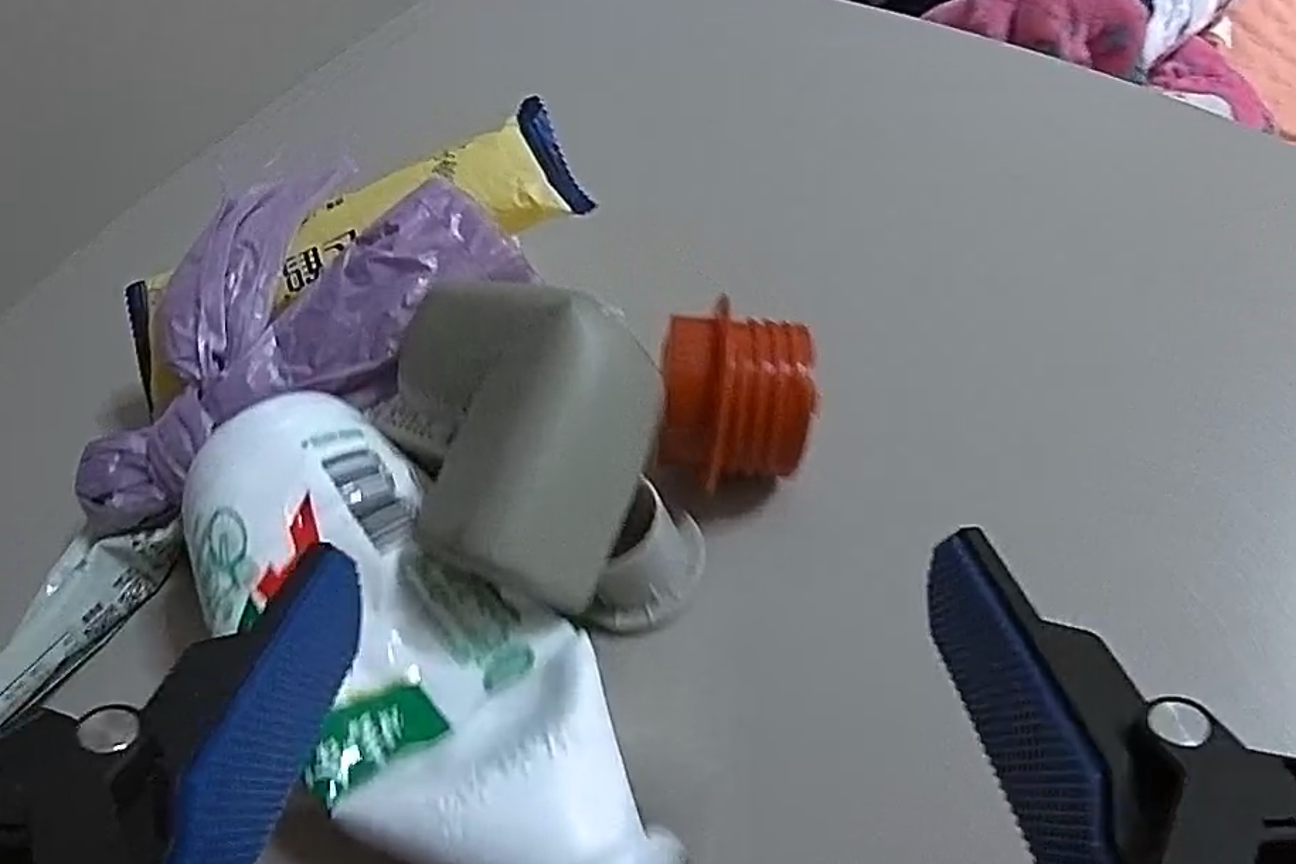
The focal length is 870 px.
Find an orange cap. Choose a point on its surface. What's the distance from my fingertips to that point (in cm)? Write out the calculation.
Where the fingertips would meet: pixel (648, 561), depth ≈ 12.9 cm
Orange cap: pixel (742, 381), depth ≈ 17.7 cm
Forward = object depth − fingertip depth = 17.7 − 12.9 = 4.8 cm
Right of the fingertips ≈ 2.0 cm
Down from the fingertips ≈ -2.4 cm
Distance = √(forward² + right² + down²) = √(4.8² + 2.0² + (-2.4)²) = 5.7 cm
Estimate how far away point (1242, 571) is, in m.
0.153
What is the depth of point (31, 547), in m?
0.242
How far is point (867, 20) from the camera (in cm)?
33.1
